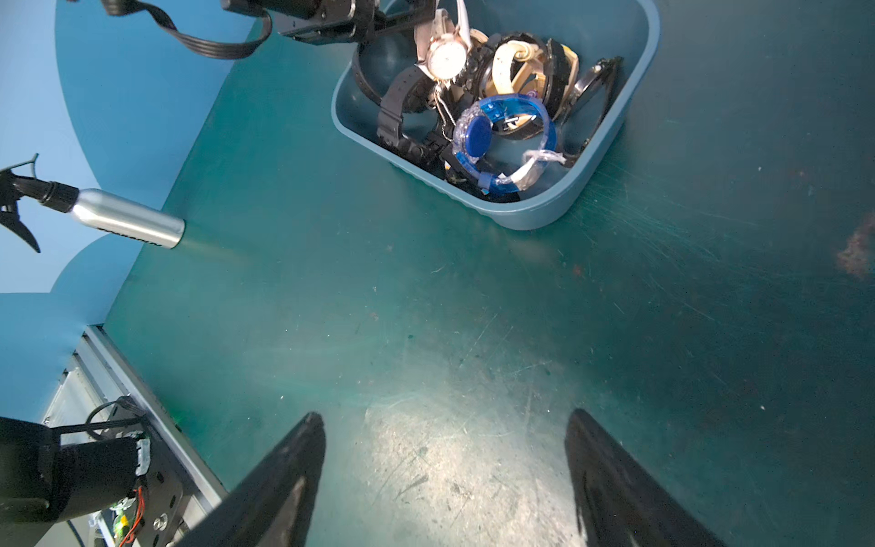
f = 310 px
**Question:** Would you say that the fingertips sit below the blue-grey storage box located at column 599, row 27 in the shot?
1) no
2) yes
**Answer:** 2) yes

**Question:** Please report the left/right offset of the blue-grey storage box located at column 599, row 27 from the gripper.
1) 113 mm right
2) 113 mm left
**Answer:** 1) 113 mm right

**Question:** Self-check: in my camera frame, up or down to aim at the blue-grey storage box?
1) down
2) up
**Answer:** 2) up

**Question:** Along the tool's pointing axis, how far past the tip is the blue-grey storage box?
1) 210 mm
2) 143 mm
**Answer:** 1) 210 mm

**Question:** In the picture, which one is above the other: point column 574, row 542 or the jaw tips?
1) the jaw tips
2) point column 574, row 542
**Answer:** 1) the jaw tips

